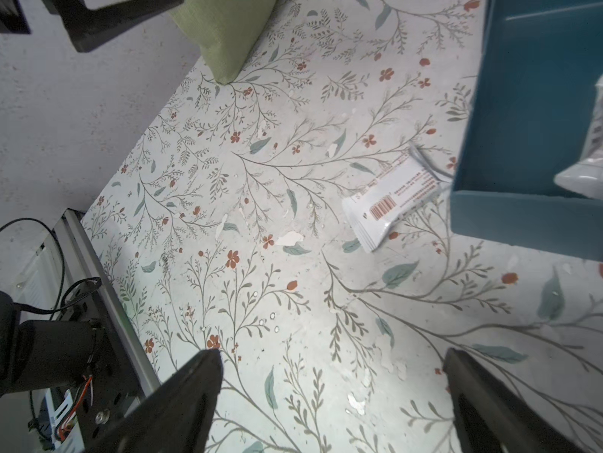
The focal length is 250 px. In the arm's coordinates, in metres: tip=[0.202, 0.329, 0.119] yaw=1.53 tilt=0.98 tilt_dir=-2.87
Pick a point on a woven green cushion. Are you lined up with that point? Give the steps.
Woven green cushion: pixel (223, 24)
Going straight down, the gripper lands at: (394, 360)
Gap right in the image: about -0.182 m
Gap up in the image: about 0.384 m
Image right, in the arm's axes = (cos(yaw), sin(yaw)) = (cos(1.53), sin(1.53)) = (0.041, 0.999)
Image up, in the arm's axes = (-sin(yaw), cos(yaw)) = (-0.999, 0.041)
Move = gap right * image right + gap up * image up = -0.182 * (0.041, 0.999) + 0.384 * (-0.999, 0.041) = (-0.391, -0.166) m
New position = tip + move = (0.202, 0.329) + (-0.391, -0.166) = (-0.189, 0.163) m
Distance to move = sqrt((-0.391)^2 + (-0.166)^2) = 0.425 m
Lined up (within 0.02 m)? 0.425 >= 0.02, so no
